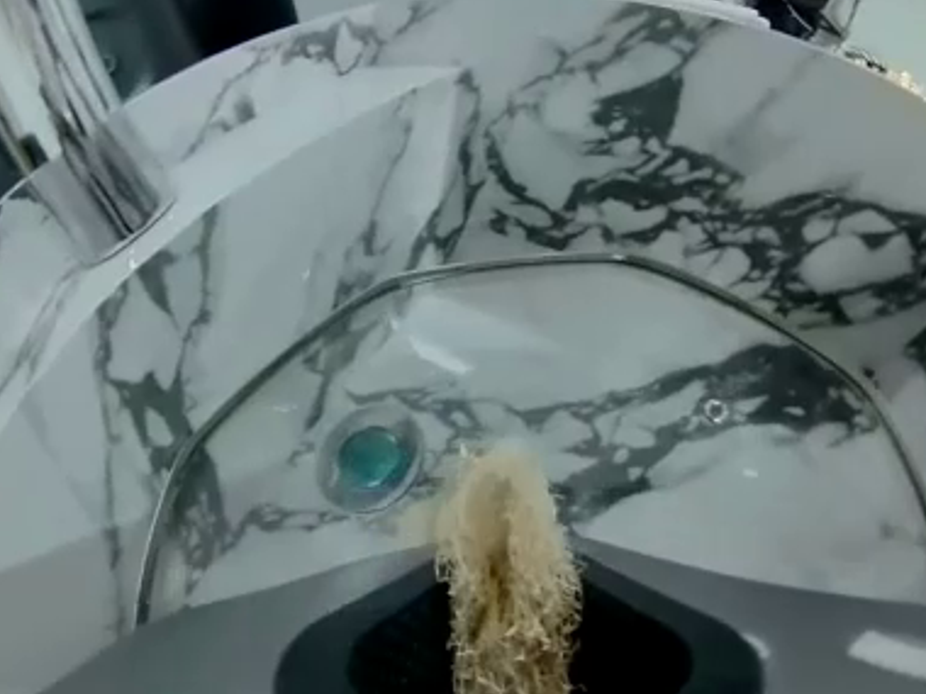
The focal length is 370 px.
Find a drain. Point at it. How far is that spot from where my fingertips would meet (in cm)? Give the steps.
Where the fingertips would meet: pixel (538, 533), depth ≈ 11.0 cm
Drain: pixel (369, 459), depth ≈ 18.2 cm
Forward = object depth − fingertip depth = 18.2 − 11.0 = 7.2 cm
Right of the fingertips ≈ -8.3 cm
Down from the fingertips ≈ -0.4 cm
Straight-line distance = √(forward² + right² + down²) = √(7.2² + (-8.3)² + (-0.4)²) = 11.0 cm
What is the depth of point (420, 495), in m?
0.17
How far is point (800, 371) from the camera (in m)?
0.20
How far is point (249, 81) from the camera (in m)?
0.14
